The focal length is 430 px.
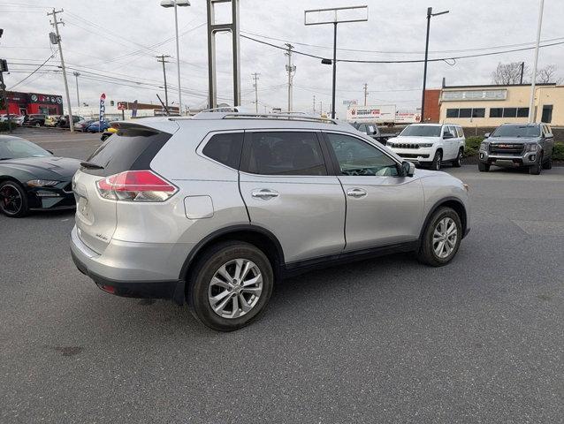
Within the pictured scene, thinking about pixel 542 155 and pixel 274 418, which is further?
pixel 542 155

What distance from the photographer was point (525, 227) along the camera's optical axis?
705 centimetres

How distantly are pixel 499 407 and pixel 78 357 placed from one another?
2839mm

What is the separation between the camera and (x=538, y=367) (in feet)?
9.72

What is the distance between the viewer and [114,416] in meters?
2.50

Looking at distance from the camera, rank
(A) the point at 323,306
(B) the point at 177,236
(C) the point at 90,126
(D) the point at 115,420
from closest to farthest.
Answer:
(D) the point at 115,420, (B) the point at 177,236, (A) the point at 323,306, (C) the point at 90,126

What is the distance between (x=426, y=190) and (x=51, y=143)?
96.1 feet

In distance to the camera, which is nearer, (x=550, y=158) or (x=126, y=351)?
(x=126, y=351)

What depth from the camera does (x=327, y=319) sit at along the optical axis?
12.2ft

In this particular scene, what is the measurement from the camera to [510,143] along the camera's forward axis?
49.5 ft

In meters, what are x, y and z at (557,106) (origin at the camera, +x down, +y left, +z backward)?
(-10.94, -28.53, -44.38)

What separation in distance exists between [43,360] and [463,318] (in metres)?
3.35

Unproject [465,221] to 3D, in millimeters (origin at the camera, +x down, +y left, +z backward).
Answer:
(114, -2262, -5281)

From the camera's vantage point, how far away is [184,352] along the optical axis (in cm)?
320

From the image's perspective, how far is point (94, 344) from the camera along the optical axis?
3295 millimetres

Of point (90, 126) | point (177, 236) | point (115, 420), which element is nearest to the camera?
point (115, 420)

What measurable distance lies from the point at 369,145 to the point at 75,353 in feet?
10.6

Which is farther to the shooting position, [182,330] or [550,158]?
[550,158]

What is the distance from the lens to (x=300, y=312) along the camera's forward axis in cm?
387

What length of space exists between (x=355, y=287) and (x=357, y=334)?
1.01 metres

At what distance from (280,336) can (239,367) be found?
52 centimetres

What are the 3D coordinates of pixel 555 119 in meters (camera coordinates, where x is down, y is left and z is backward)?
(-9.62, -28.50, -44.62)

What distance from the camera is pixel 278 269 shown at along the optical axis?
146 inches
